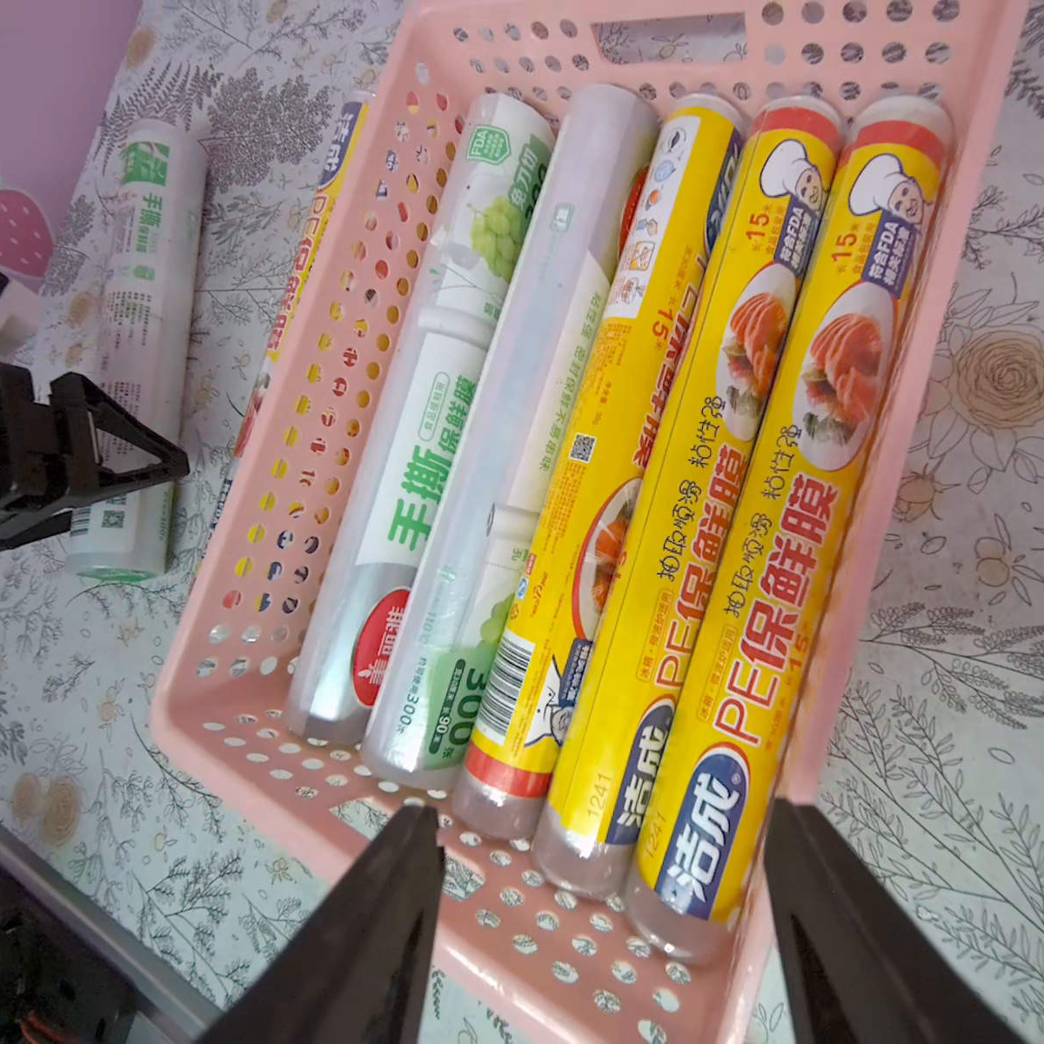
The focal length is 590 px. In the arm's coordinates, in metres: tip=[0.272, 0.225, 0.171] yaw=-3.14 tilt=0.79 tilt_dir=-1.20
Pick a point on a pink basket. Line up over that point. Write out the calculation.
Pink basket: at (552, 959)
Going straight down, the gripper lands at: (719, 760)
Offset right in the picture: about -0.052 m
Offset up in the picture: about -0.057 m
Picture right, in the arm's axes = (cos(yaw), sin(yaw)) = (cos(-3.14), sin(-3.14)) = (-1.000, -0.002)
Picture up, in the arm's axes = (-sin(yaw), cos(yaw)) = (0.002, -1.000)
Move = offset right * picture right + offset up * picture up = -0.052 * (-1.000, -0.002) + (-0.057) * (0.002, -1.000) = (0.052, 0.057) m
Target = tip + move = (0.272, 0.225) + (0.052, 0.057) = (0.324, 0.282) m
Distance to move = sqrt(0.052^2 + 0.057^2) = 0.077 m
Lined up to begin with (within 0.02 m)? 0.077 >= 0.02, so no
